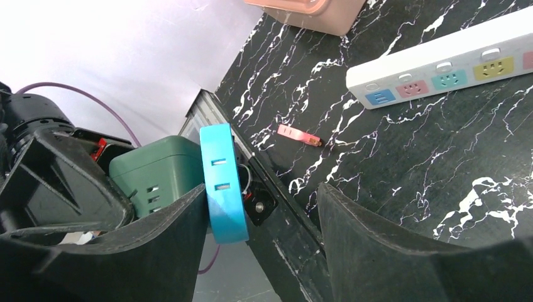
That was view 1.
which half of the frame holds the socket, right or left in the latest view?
Right
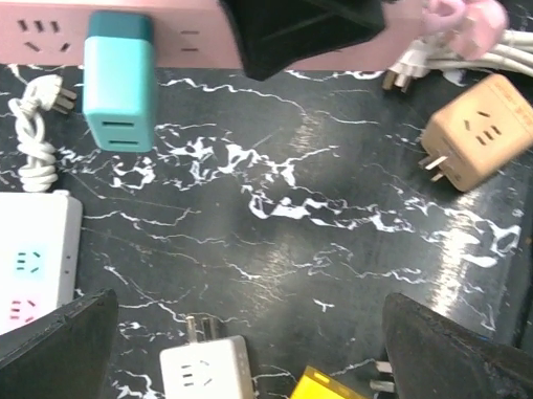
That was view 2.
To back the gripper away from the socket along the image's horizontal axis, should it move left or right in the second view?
Right
